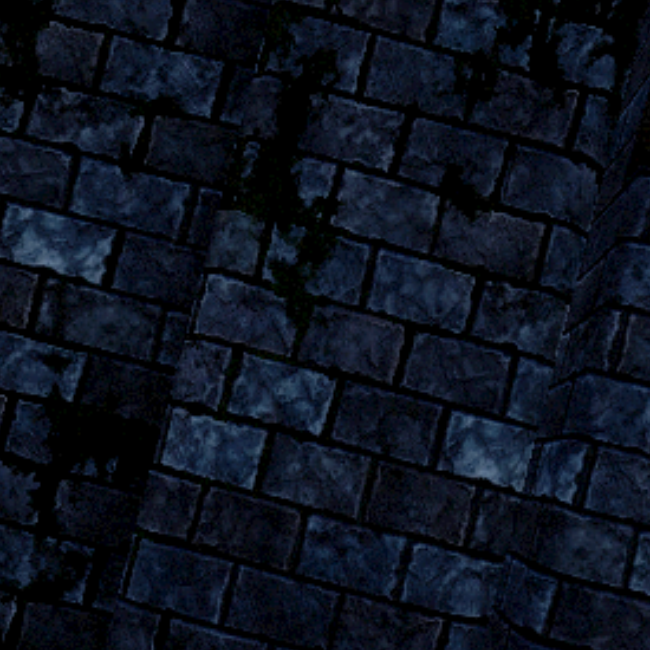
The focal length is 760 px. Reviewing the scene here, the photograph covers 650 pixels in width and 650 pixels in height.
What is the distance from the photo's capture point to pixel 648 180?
2.13 meters

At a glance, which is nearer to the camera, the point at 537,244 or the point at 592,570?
the point at 592,570

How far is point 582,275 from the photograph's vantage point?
2483 millimetres

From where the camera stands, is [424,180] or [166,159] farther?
[166,159]

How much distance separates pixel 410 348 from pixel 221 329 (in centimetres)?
51

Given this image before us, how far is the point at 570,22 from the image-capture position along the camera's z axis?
2.21 meters

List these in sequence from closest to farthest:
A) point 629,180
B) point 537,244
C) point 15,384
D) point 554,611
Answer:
point 554,611
point 537,244
point 629,180
point 15,384

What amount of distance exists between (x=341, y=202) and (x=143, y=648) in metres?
1.32

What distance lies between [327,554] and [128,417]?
2.60 feet

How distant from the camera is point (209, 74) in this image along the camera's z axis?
2.55 m

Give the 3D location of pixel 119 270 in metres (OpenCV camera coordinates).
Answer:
(-0.63, -0.14, 2.44)

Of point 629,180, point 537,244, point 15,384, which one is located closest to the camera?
point 537,244

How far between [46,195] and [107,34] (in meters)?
0.53

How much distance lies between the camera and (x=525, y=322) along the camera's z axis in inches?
80.7

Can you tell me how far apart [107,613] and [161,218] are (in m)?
1.23

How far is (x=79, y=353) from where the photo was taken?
2393 mm

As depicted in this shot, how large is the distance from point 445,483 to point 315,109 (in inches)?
42.0

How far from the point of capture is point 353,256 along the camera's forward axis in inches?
83.0

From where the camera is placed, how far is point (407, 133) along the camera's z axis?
2169 mm

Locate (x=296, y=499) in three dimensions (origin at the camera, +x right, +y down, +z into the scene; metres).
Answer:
(-0.07, 0.48, 1.98)

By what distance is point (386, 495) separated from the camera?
1975 millimetres

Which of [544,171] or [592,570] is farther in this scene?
[544,171]

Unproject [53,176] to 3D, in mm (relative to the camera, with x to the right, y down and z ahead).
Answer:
(-830, -429, 2508)
